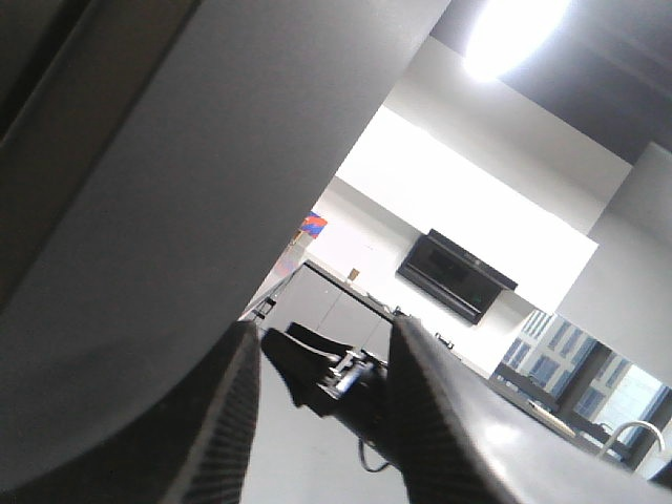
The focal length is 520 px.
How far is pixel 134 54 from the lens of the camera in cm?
18.6

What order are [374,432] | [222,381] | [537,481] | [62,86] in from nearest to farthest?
1. [537,481]
2. [222,381]
3. [62,86]
4. [374,432]

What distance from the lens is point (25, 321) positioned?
7.88 inches

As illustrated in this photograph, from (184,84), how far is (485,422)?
17.7 centimetres

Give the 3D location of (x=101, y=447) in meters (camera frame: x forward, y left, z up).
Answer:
(0.069, 0.030, -0.029)

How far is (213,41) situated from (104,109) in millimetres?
53

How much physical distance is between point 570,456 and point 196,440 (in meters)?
0.05

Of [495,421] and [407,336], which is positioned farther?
[407,336]

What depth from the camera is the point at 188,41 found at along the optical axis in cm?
19.5

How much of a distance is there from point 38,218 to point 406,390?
0.15 meters

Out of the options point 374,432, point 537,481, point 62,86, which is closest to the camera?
point 537,481

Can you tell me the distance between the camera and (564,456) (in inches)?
2.64

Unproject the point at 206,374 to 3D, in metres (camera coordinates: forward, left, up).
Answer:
(0.090, 0.021, -0.025)

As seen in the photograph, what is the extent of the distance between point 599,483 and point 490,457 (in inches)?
0.49

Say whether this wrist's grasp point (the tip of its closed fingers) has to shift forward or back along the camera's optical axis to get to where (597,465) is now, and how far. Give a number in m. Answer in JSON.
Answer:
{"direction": "back", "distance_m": 0.055}

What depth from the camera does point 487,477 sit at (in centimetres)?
6.2

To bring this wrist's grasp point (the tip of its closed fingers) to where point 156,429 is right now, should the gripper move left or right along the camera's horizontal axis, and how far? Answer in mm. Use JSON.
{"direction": "left", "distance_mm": 24}

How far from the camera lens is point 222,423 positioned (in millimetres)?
82

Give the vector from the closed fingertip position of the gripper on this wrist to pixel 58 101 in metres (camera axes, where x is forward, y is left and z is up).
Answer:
(0.064, 0.095, 0.076)

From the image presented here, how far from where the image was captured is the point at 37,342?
215 millimetres

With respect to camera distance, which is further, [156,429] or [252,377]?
[252,377]

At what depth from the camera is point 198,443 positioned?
0.07 meters

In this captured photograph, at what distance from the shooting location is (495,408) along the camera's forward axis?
8.0 cm

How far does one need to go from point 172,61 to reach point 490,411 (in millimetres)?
166

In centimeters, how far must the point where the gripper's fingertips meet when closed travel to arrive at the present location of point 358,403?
36.7

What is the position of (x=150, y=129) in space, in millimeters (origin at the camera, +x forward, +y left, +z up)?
(204, 68, 39)

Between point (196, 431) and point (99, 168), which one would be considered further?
point (99, 168)
